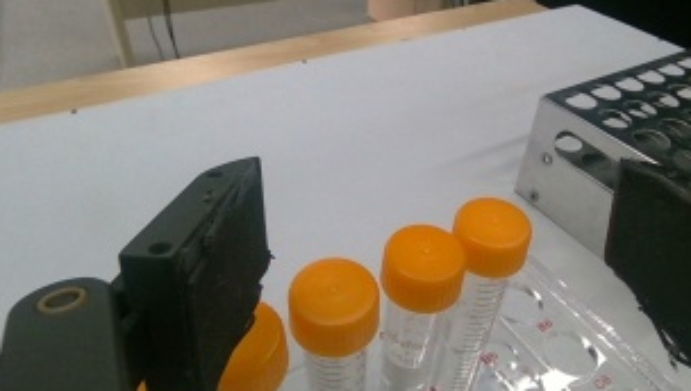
Input: point column 262, row 37 or point column 469, row 132 nearer to camera
Output: point column 469, row 132
Input: point column 651, row 346 or point column 73, row 208 nearer to camera
Output: point column 651, row 346
Input: point column 203, row 132 or point column 619, row 5 nearer to camera
Output: point column 203, row 132
Input: How far back from the lens is point column 5, row 10?
Output: roughly 2432 mm
Input: What's the distance between point column 469, row 132 and point column 651, row 346?
Output: roughly 200 mm
Input: What's the spatial distance between point column 619, row 5 and point column 203, row 132?
Output: roughly 1259 mm
